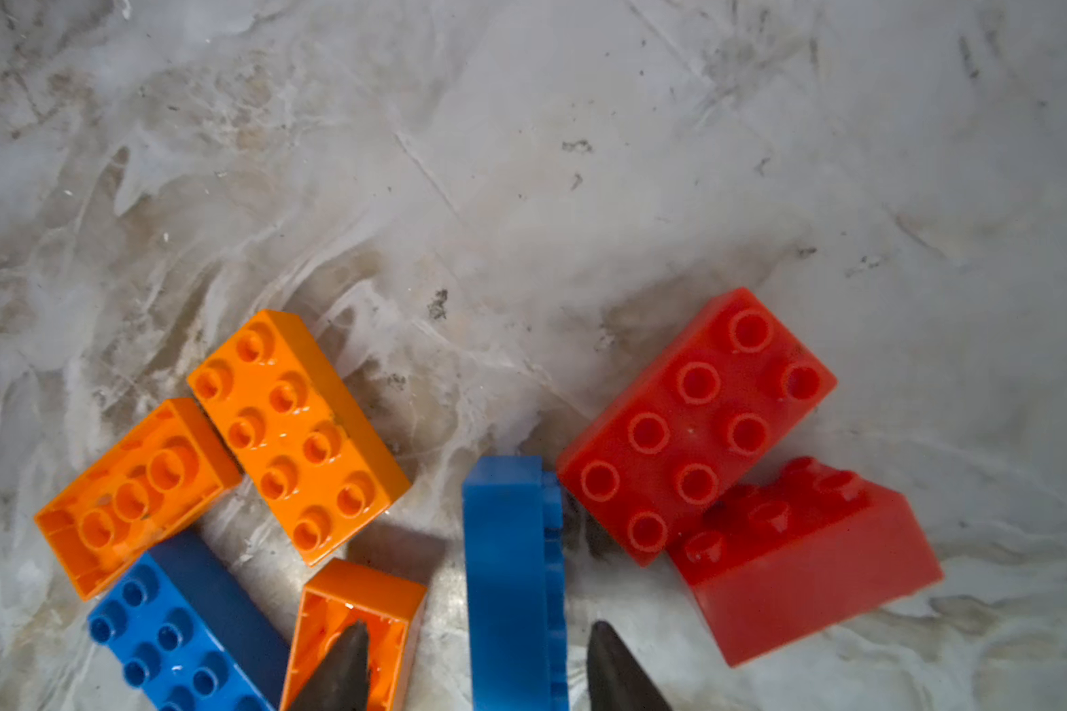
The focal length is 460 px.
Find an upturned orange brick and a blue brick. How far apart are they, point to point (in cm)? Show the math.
Upturned orange brick: pixel (393, 599), depth ≈ 13.0 cm
Blue brick: pixel (511, 605), depth ≈ 11.1 cm
Offset across the image ≈ 3.3 cm
Depth offset = 13.0 - 11.1 = 1.9 cm
Distance = √(offset across the image² + depth offset²) = √(3.3² + 1.9²) = 3.8 cm
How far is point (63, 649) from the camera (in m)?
0.17
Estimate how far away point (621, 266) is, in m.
0.13
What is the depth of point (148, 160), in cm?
15.2
